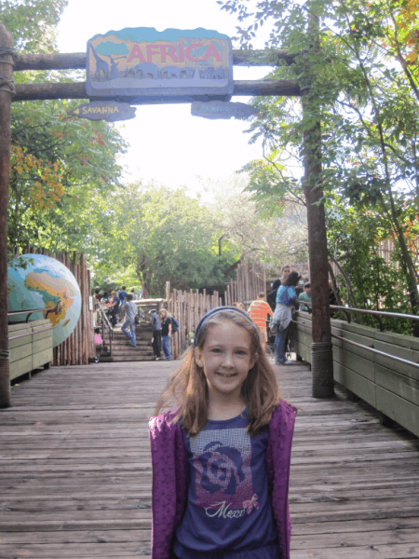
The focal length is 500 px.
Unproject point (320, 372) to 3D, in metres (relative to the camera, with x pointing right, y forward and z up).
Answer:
(1.46, 6.59, -1.22)

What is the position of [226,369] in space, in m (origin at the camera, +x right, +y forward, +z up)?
(0.06, 1.81, -0.32)

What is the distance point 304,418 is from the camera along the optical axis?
5668mm

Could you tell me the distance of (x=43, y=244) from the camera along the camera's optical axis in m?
18.5

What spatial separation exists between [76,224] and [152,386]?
12.6 meters

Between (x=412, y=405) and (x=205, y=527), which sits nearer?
(x=205, y=527)

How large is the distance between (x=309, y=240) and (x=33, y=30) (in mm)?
7818

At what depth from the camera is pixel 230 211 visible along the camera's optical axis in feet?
109

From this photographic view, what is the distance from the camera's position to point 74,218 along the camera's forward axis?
1883 centimetres

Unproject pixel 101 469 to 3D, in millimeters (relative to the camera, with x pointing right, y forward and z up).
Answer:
(-918, 4250, -1603)

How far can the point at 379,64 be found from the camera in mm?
4953

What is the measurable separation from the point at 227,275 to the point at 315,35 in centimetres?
3043

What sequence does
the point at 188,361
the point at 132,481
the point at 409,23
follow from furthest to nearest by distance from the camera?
the point at 409,23 → the point at 132,481 → the point at 188,361

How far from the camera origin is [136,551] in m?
2.93

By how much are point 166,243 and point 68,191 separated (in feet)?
67.0

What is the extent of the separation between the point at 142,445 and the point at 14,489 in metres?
1.31

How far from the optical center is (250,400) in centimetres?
194

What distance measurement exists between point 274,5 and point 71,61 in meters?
3.22

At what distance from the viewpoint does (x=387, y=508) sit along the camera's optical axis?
3.35 m

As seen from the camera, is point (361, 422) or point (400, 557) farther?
point (361, 422)

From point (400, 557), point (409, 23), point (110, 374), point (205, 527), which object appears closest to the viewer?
point (205, 527)

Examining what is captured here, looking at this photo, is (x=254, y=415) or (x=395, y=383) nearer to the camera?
(x=254, y=415)

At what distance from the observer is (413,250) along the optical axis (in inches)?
338
